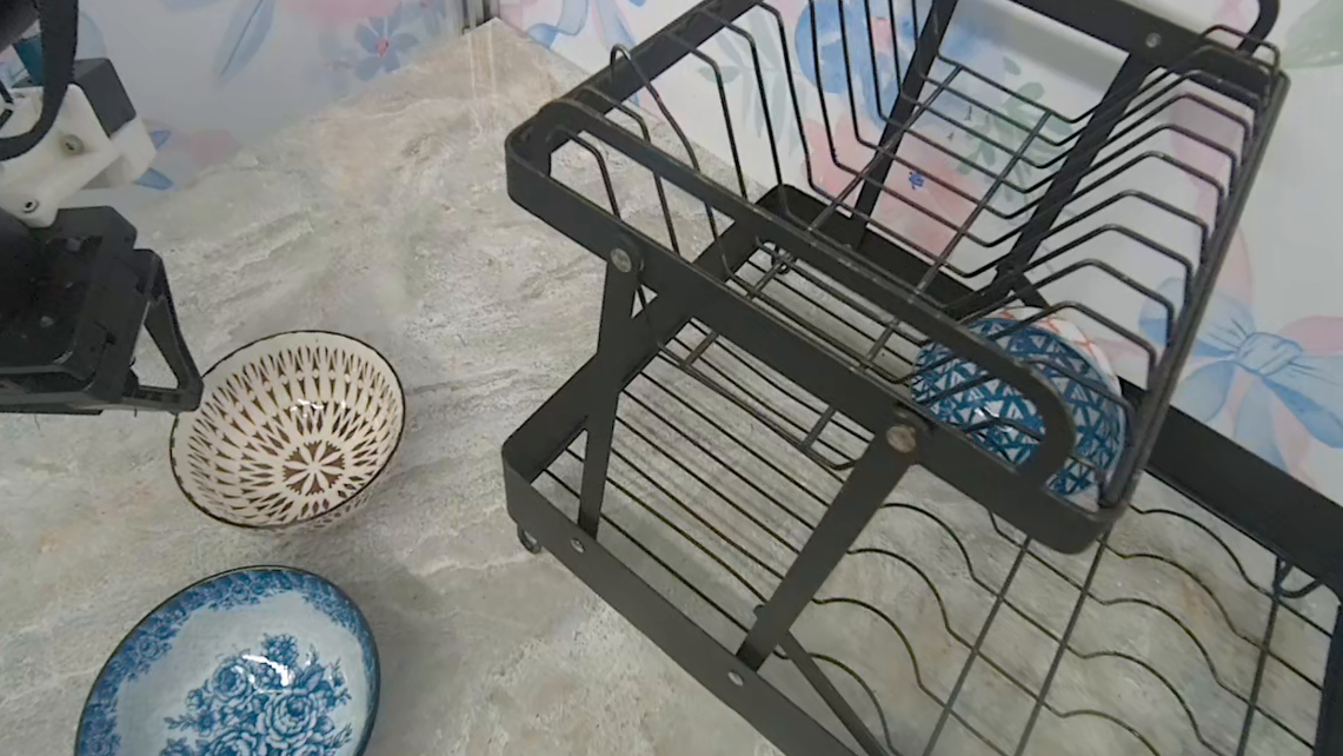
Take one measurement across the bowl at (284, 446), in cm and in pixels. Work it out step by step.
Real size ≈ 11.2 cm
Opposite edges: (287, 332), (287, 524)
Size in pixels = 524 - 332 = 192 px
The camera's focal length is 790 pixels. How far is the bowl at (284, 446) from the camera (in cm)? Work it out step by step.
Distance = focal length * real size / size in pixels = 790 * 11.2 / 192 = 46.1 cm
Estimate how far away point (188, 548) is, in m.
0.425
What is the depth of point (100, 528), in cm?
42.6
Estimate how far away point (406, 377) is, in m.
0.503
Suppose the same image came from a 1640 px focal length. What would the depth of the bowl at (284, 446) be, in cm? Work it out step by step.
Distance = focal length * real size / size in pixels = 1640 * 11.2 / 192 = 95.7 cm
